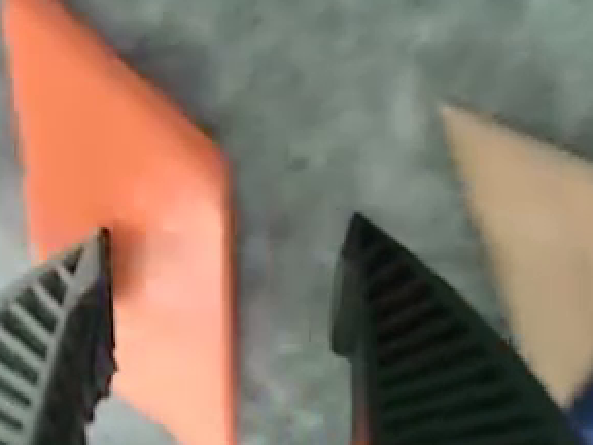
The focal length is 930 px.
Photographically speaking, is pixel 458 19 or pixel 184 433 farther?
pixel 184 433

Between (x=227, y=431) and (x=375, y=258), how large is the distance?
0.131ft

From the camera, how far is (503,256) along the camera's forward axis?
0.424ft

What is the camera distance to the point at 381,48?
0.121m

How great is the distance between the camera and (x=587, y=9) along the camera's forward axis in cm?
12.0

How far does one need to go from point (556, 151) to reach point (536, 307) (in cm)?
2.2

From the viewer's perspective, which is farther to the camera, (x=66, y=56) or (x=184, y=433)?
(x=184, y=433)

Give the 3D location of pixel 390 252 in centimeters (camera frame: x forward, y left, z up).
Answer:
(12.0, -1.2, -0.4)

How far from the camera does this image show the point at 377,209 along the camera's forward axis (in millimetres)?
130

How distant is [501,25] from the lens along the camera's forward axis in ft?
0.394

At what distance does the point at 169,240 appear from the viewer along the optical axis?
12.3 centimetres

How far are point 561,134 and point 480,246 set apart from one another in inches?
0.74

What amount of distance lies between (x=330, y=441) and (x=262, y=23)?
66mm

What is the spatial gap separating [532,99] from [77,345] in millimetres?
66

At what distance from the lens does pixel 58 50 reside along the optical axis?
0.369ft

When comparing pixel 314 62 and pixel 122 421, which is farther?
pixel 122 421

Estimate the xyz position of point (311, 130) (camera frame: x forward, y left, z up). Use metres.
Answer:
(0.125, -0.002, 0.012)

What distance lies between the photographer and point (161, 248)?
0.407ft

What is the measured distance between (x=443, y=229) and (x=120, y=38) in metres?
0.052

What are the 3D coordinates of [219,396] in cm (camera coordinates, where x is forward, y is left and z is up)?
(13.6, 1.1, -2.5)

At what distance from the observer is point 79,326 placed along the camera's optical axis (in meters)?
0.108
